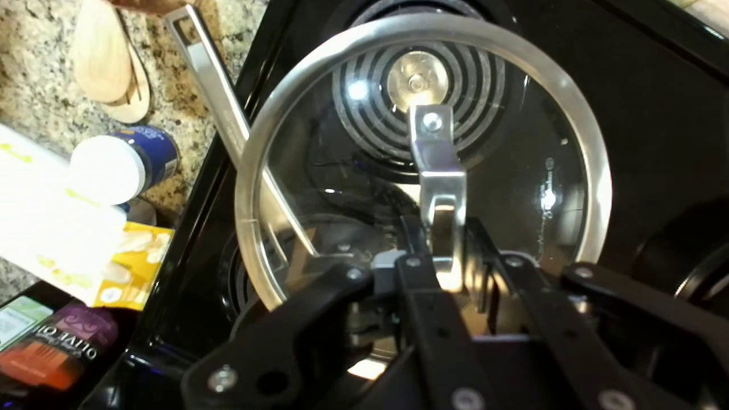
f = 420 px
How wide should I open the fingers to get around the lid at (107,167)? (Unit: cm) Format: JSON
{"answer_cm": 6.9}
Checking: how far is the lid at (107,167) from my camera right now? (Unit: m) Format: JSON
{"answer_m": 0.390}
